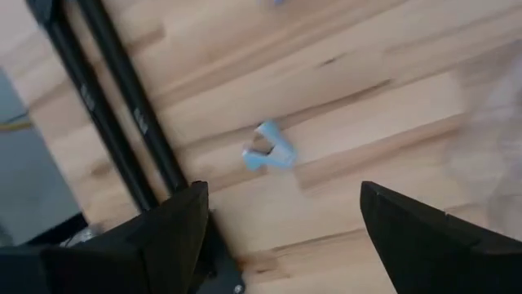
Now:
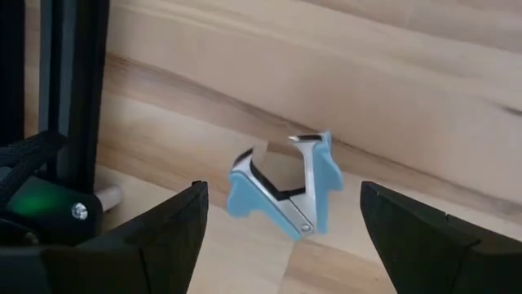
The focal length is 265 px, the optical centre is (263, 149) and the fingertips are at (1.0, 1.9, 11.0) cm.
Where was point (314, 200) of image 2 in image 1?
[281, 146]
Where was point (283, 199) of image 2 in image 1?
[268, 153]
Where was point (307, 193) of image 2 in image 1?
[275, 146]
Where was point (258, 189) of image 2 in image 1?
[255, 155]
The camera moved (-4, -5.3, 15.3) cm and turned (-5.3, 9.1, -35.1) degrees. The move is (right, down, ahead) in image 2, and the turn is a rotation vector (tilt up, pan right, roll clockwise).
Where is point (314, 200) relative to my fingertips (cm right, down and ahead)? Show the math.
Same point in image 1: (281, 146)
Lens distortion: small
Corrected for the turn = (281, 146) rotated by (5.3, -9.1, 35.1) degrees = (247, 121)
Parallax in y = 121 - 200 = -79 px
Pixels from centre = 121 - 149 = -28 px
Depth = (focal length * move down - pixels from centre * move ahead) / parallax = (265 * (-5.3) - (-28) * 15.3) / (-79) = (-1404.5 - (-428.4)) / (-79) = -976.1 / (-79) = 12.4 cm
Right of the camera = (x - centre x) * depth / focal length = (314 - 263) * 12.4 / 265 = 2.4 cm
Down from the camera = (y - centre y) * depth / focal length = (200 - 149) * 12.4 / 265 = 2.4 cm
From the fingertips = (right, down, depth) - fingertips = (2.4, 2.4, 12.4) - (1.0, 1.9, 11.0) = (1.4, 0.5, 1.4) cm
Is that point where the fingertips would close? maybe
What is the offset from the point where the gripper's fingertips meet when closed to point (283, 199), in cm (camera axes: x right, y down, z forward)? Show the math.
Same point in image 1: (268, 153)
Lens distortion: small
Corrected for the turn = (268, 153) rotated by (5.3, -9.1, 35.1) degrees = (232, 119)
Parallax in y = 119 - 199 = -80 px
Pixels from centre = 119 - 149 = -30 px
Depth = (focal length * move down - pixels from centre * move ahead) / parallax = (265 * (-5.3) - (-30) * 15.3) / (-80) = (-1404.5 - (-459)) / (-80) = -945.5 / (-80) = 11.8 cm
Right of the camera = (x - centre x) * depth / focal length = (283 - 263) * 11.8 / 265 = 0.9 cm
Down from the camera = (y - centre y) * depth / focal length = (199 - 149) * 11.8 / 265 = 2.2 cm
From the fingertips = (right, down, depth) - fingertips = (0.9, 2.2, 11.8) - (1.0, 1.9, 11.0) = (-0.1, 0.3, 0.8) cm
Is that point where the fingertips would close? maybe
